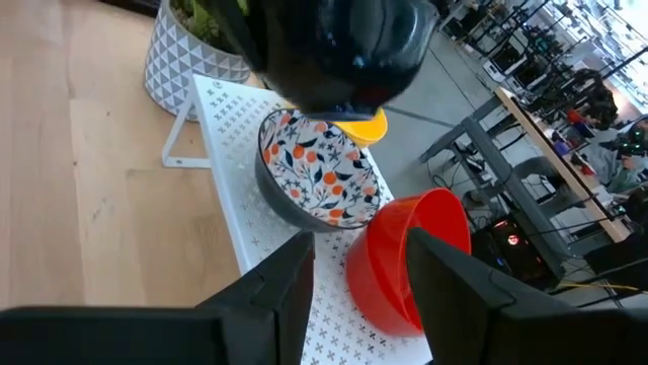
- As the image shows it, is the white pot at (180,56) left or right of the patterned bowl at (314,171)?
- Left
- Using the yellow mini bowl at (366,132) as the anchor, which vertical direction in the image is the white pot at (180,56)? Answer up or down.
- Up
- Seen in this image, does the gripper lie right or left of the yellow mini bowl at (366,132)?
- Left
